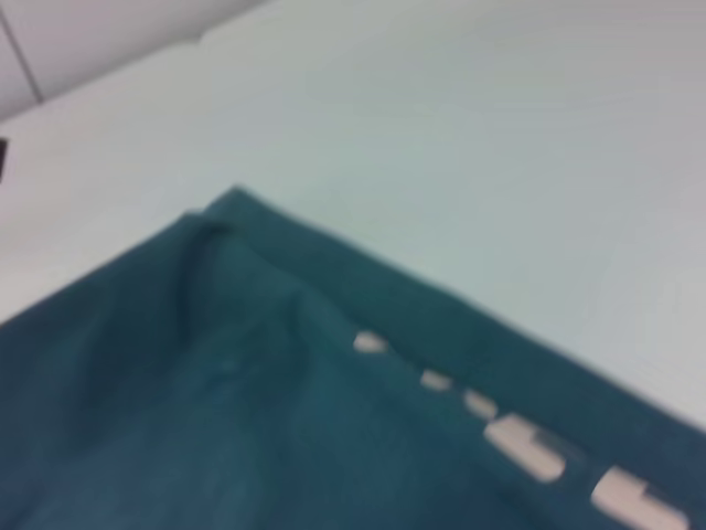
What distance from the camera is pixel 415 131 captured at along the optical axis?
47.0 centimetres

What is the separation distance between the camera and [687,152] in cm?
40.0

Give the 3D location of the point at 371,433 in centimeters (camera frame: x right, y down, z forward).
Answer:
(0.5, 6.9, 27.8)

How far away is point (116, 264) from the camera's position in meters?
0.376

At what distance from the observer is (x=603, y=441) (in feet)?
0.863

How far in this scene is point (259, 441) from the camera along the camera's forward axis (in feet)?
0.933

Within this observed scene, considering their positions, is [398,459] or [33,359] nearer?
[398,459]

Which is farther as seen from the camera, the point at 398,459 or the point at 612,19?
the point at 612,19

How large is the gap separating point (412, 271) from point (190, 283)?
12.0 cm

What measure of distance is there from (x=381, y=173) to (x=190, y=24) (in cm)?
38.6

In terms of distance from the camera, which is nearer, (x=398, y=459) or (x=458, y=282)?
(x=398, y=459)

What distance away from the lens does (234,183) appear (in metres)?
0.456

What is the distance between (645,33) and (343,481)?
441mm

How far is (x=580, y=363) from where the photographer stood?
29.2 cm

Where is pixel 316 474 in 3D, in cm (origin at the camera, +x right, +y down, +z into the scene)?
(-1.8, 8.2, 26.8)

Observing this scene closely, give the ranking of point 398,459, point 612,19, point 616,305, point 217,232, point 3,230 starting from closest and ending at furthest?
point 398,459
point 616,305
point 217,232
point 3,230
point 612,19

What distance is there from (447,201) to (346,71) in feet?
0.713

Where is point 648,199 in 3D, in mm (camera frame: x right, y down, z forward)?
(159, -38, 373)

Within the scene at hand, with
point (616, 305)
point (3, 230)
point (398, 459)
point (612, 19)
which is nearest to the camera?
point (398, 459)

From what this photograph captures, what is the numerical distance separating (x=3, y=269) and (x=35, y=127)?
8.14 inches

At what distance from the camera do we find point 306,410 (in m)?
0.292

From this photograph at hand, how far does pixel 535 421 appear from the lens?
27.1 centimetres

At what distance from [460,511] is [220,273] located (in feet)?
0.609
